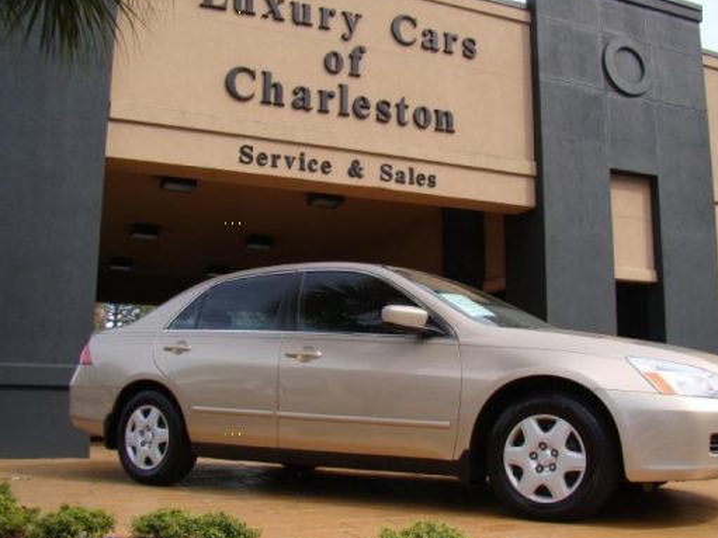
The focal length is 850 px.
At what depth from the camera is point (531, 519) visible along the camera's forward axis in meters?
4.46

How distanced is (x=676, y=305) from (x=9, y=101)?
853 cm

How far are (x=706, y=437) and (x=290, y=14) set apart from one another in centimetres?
738

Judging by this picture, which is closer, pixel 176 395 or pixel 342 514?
pixel 342 514

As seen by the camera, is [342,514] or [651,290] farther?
[651,290]

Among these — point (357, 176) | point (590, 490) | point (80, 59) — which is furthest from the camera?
point (357, 176)

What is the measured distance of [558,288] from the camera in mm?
10593

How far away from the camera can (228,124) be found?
30.8 ft

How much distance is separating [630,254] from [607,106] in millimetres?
2032

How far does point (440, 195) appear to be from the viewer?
10.4 m

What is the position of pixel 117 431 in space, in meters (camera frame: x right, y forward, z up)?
(-1.72, 6.14, -1.16)

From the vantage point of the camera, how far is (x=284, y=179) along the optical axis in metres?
9.70

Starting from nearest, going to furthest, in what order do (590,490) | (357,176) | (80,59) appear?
(590,490) < (80,59) < (357,176)

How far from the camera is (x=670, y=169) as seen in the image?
462 inches

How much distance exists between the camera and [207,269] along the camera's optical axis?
65.4ft

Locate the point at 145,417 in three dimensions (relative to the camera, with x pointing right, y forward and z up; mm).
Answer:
(-1460, 5901, -1020)

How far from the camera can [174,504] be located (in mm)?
5013

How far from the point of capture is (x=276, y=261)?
18.1m

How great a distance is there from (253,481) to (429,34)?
655 centimetres

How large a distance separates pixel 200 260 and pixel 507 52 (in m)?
9.85

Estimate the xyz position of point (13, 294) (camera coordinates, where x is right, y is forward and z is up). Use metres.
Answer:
(-3.21, 8.08, -0.24)

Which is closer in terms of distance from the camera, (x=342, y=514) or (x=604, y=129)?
(x=342, y=514)

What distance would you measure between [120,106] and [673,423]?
660cm
